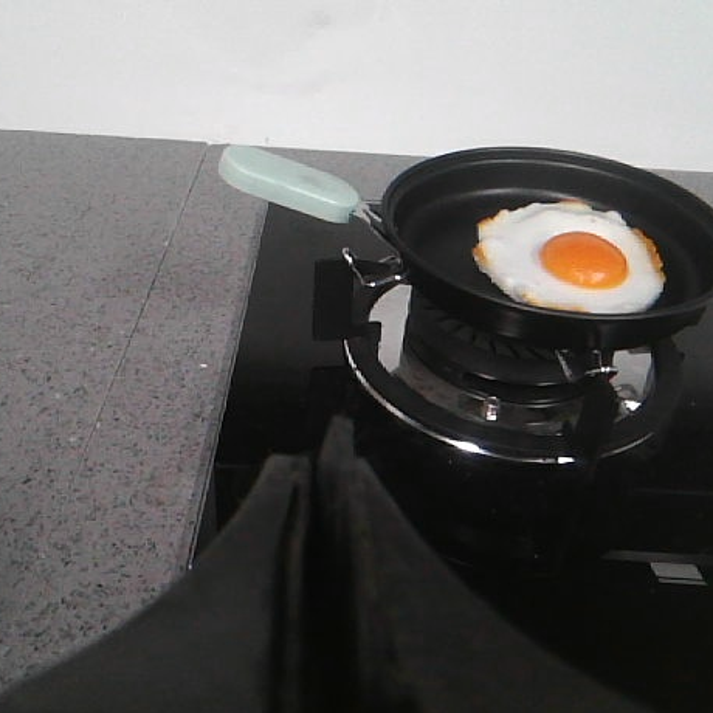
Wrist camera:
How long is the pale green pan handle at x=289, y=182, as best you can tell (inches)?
It's 2.9in long.
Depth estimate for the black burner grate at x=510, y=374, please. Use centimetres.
I'd estimate 36.4cm.
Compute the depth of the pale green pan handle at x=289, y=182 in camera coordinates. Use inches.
About 13.5in from the camera.
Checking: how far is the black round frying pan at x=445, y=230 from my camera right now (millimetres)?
That's 409mm.
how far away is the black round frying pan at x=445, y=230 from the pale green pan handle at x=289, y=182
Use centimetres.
I get 10.4cm.
